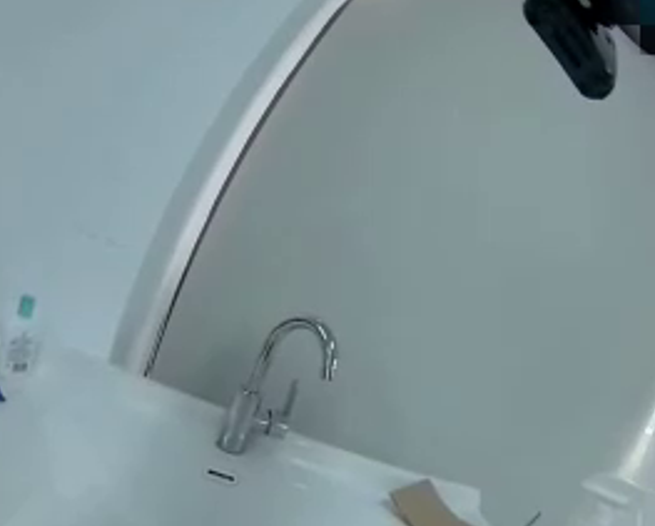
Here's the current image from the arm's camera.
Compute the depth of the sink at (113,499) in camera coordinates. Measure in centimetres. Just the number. 47.2
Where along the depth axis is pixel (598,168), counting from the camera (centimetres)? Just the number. 98.2
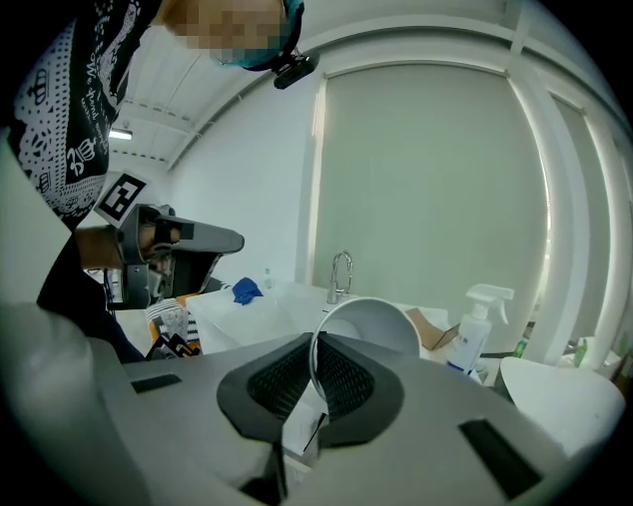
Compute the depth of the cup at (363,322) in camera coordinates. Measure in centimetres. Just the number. 12.3
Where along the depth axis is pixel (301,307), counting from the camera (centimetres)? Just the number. 69.6
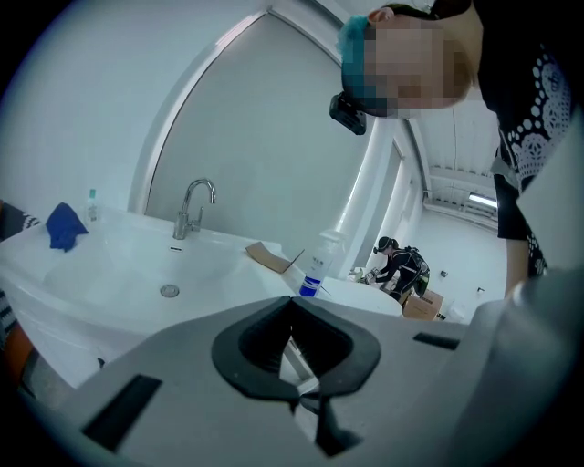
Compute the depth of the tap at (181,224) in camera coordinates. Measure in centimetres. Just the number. 46.3
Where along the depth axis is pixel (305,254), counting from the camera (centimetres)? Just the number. 126.3
